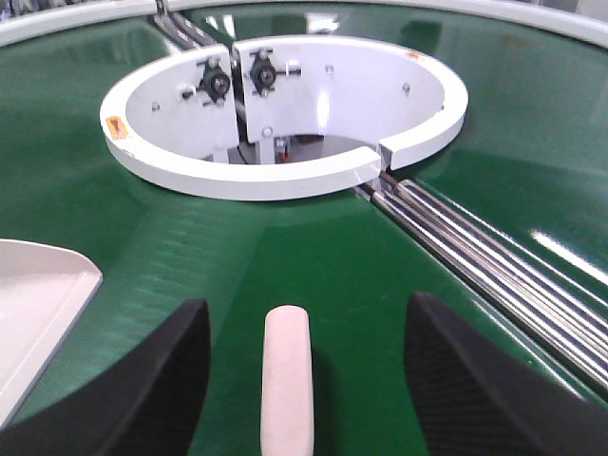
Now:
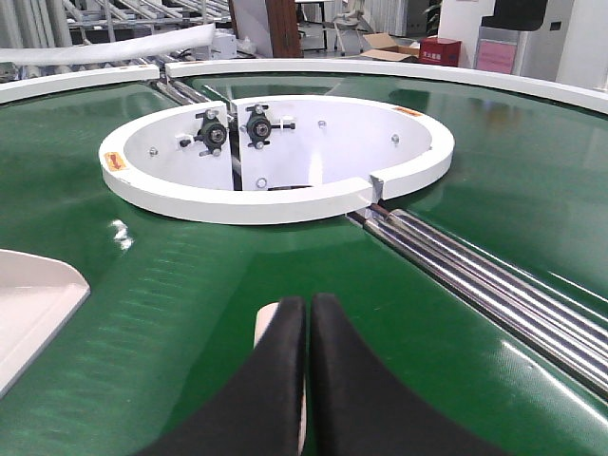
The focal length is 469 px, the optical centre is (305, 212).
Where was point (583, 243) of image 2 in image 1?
[593, 219]
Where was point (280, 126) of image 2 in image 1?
[286, 72]
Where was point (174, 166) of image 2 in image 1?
[177, 120]
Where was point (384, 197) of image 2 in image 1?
[392, 167]
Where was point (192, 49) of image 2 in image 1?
out of view
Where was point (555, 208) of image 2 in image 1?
[567, 176]
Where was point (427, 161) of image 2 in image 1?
[439, 126]
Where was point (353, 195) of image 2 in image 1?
[361, 168]
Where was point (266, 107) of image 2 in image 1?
[270, 52]
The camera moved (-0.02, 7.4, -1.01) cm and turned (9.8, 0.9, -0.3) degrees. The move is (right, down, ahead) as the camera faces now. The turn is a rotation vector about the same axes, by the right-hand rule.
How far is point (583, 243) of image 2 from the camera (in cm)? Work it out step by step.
Match in image 1: (593, 219)
Lens distortion: small
Without the rotation = (593, 219) rotated by (-9.8, -0.9, 0.3) degrees = (588, 301)
Disparity in y = 301 - 243 = 58 px
Pixels from centre = 301 - 212 = 89 px
Depth = (focal length * move down - pixels from centre * move ahead) / disparity = (469 * 7.4 - 89 * (-1.01)) / 58 = (3470.6 - (-89.89)) / 58 = 3560.49 / 58 = 61.4 cm
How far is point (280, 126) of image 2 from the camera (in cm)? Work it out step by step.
Match in image 1: (286, 72)
Lens distortion: small
Without the rotation = (286, 72) rotated by (-9.8, -0.9, 0.3) degrees = (280, 156)
Disparity in y = 156 - 126 = 30 px
Pixels from centre = 156 - 212 = -56 px
Depth = (focal length * move down - pixels from centre * move ahead) / disparity = (469 * 7.4 - (-56) * (-1.01)) / 30 = (3470.6 - 56.56) / 30 = 3414.04 / 30 = 113.8 cm
